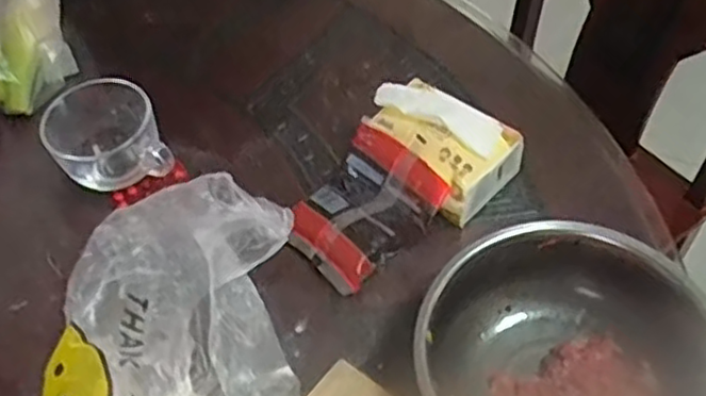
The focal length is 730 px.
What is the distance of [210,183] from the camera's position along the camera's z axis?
59.8 cm

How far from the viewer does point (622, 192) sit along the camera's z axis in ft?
2.33

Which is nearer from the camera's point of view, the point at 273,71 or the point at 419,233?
the point at 419,233

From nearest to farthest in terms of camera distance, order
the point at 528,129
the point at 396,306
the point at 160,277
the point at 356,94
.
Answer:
the point at 160,277 → the point at 396,306 → the point at 528,129 → the point at 356,94

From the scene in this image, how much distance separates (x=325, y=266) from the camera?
2.191 ft

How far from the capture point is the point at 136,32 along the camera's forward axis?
0.93m

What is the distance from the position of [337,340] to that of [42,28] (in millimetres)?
501

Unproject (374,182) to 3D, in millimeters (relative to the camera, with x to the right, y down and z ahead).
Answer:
(21, -15, 716)

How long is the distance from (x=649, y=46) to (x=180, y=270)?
796 mm

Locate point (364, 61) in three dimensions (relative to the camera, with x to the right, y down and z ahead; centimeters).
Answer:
(1.4, -16.4, 86.6)

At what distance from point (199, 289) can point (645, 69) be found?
2.631 feet

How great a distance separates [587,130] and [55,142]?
539 mm

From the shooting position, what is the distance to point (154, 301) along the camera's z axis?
580 mm

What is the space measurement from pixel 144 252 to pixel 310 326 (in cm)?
15.8

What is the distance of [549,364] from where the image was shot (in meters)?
0.59

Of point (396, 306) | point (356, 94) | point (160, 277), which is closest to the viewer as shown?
point (160, 277)

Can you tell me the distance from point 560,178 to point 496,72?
159 millimetres

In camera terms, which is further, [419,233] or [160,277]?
[419,233]

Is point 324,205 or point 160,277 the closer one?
point 160,277

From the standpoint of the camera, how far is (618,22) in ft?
3.55

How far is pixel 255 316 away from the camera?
0.62m

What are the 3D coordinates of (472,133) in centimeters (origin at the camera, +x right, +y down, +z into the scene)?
(11.4, -6.1, 69.0)

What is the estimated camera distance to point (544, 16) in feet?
3.91
